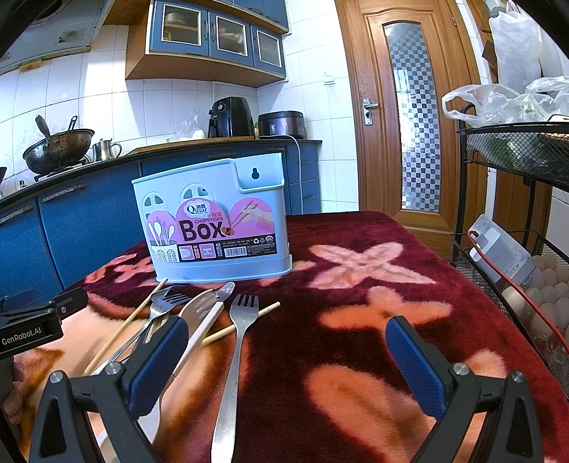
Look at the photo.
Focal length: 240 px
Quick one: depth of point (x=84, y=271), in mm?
About 550 millimeters from the camera.

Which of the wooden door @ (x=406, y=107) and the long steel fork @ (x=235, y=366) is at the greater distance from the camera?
I'd go with the wooden door.

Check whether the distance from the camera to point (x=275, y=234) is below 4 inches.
Nope

